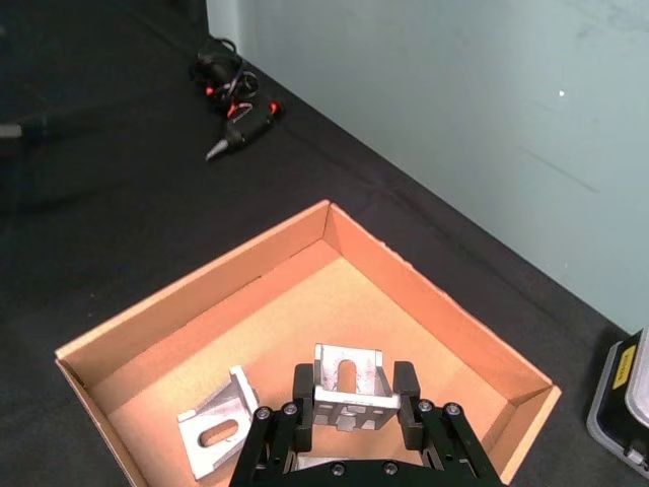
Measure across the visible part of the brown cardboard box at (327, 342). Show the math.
Real span ≈ 25.4 cm
Opposite edges: (63, 346), (502, 341)
Span in pixels = √((502 - 63)² + (346 - 341)²) = 439 px
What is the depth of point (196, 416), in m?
0.22
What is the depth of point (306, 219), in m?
0.30
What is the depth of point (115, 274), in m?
0.28
